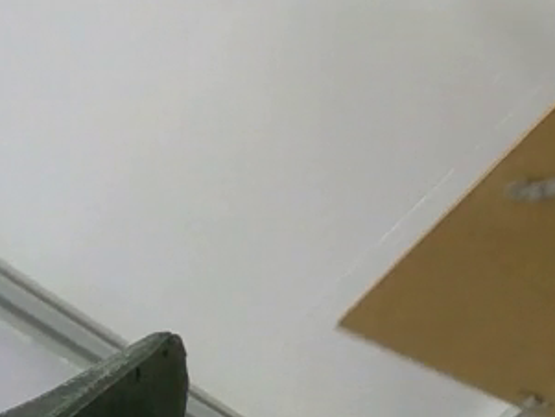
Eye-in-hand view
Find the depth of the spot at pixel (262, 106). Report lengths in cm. About 67.9 cm
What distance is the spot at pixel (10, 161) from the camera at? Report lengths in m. About 0.686 m
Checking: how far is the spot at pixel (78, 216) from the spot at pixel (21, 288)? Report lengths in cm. About 7.7 cm
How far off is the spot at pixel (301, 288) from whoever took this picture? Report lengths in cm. About 74.3 cm
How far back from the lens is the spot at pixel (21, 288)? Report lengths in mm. About 710 mm
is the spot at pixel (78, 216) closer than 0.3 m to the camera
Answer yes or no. No
